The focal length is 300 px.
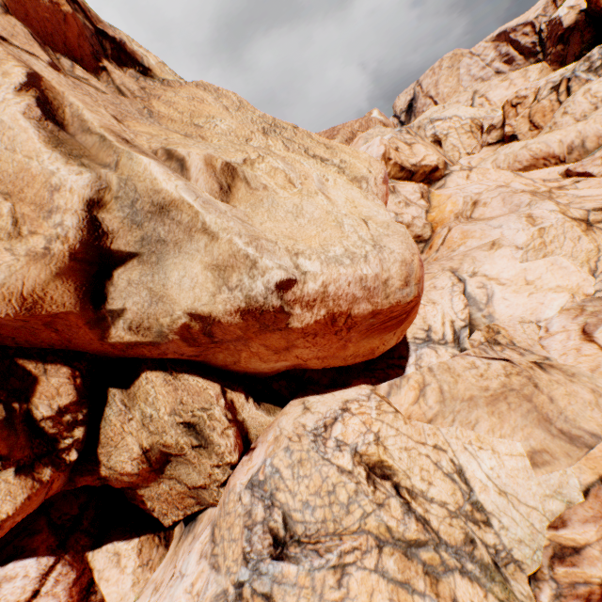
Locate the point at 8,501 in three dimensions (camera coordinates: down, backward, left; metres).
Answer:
(3.92, -5.88, 5.70)

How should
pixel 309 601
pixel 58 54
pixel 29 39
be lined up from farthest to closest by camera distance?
1. pixel 58 54
2. pixel 29 39
3. pixel 309 601

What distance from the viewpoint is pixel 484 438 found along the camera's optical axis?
7.63m

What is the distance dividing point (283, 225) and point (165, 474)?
758 centimetres

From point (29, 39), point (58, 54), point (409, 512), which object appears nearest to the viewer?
point (409, 512)

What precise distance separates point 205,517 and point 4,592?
505cm

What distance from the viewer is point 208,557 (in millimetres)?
6691

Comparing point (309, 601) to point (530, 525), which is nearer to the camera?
point (309, 601)

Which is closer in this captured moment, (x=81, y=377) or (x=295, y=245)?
(x=295, y=245)

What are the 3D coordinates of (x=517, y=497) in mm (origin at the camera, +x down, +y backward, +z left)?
(4510, -6922, -4986)

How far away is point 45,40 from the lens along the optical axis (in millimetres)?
8672

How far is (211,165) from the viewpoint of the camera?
670cm

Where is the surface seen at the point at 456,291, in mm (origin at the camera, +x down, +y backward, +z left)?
(-344, -10492, -5426)

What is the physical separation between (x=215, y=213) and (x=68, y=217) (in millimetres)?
2613

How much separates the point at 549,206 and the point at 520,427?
8.59m

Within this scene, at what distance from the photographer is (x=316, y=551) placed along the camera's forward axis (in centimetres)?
591

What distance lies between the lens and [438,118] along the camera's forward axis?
4906 centimetres

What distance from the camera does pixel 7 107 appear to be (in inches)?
214

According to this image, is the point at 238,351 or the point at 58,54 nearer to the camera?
the point at 238,351

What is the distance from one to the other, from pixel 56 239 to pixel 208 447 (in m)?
5.71

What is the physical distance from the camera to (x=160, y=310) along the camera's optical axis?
5965 mm

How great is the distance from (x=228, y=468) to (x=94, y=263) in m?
5.88

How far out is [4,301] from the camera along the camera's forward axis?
5062mm
